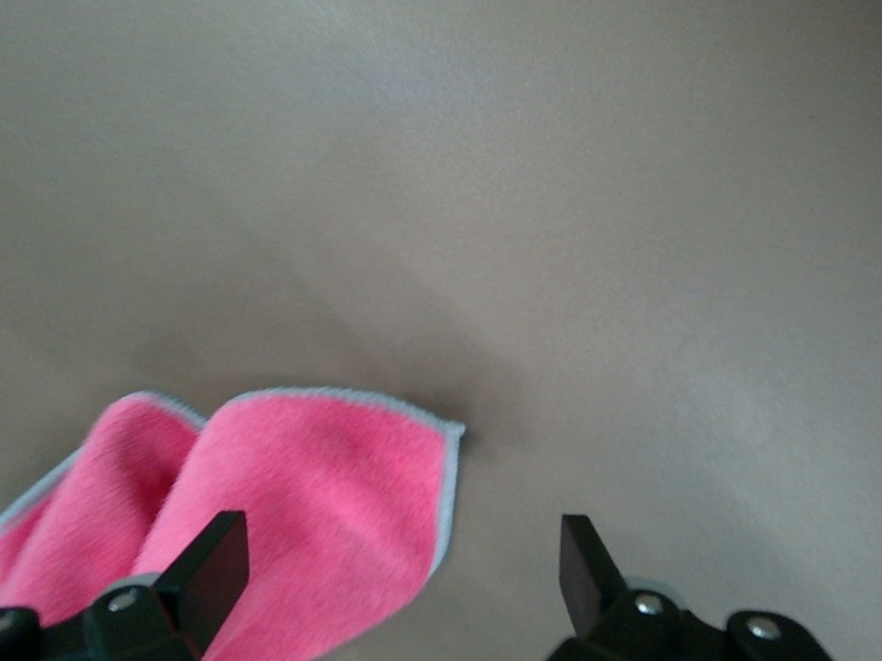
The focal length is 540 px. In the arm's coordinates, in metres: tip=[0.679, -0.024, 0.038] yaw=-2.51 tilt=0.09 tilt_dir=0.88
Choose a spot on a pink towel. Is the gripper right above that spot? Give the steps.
Pink towel: at (341, 475)
Going straight down, the gripper lands at: (422, 479)
Offset right in the image ≈ -0.029 m
Offset up in the image ≈ 0.005 m
Image right, in the arm's axes = (cos(yaw), sin(yaw)) = (cos(-2.51), sin(-2.51)) = (-0.807, -0.590)
Image up, in the arm's axes = (-sin(yaw), cos(yaw)) = (0.590, -0.807)
Move = offset right × image right + offset up × image up = -0.029 × (-0.807, -0.590) + 0.005 × (0.590, -0.807) = (0.026, 0.013) m
New position = tip + move = (0.679, -0.024) + (0.026, 0.013) = (0.705, -0.011) m
Distance to move = √(0.026² + 0.013²) = 0.029 m
Lined up (within 0.02 m)? 0.029 ≥ 0.02, so no
